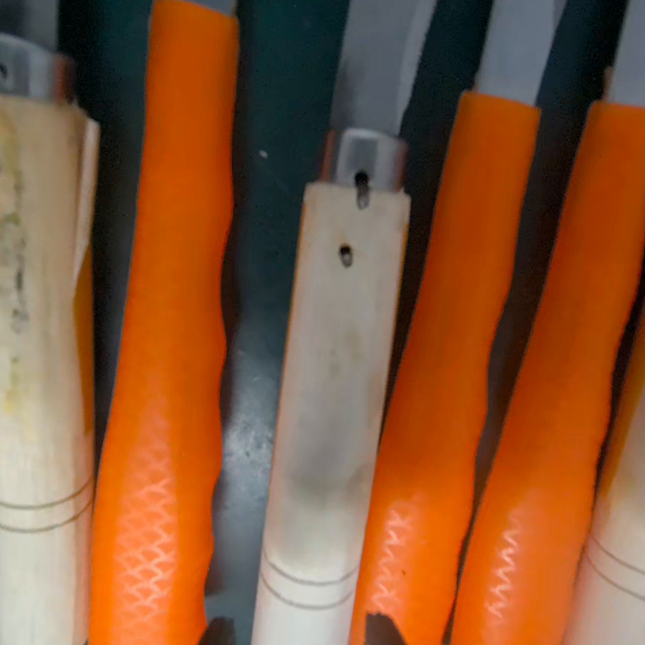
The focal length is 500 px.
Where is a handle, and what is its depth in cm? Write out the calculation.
Location: (160, 463)
Opposite edges: (121, 336), (224, 346)
Size in pixels = √((224 - 121)² + (346 - 336)²) = 103 px
Real size ≈ 2.2 cm
Distance from the camera = focal length · real size / size in pixels = 500 · 2.2 / 103 = 10.7 cm
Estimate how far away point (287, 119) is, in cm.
10.2
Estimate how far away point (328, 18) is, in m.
0.095
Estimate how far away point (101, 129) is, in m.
0.104
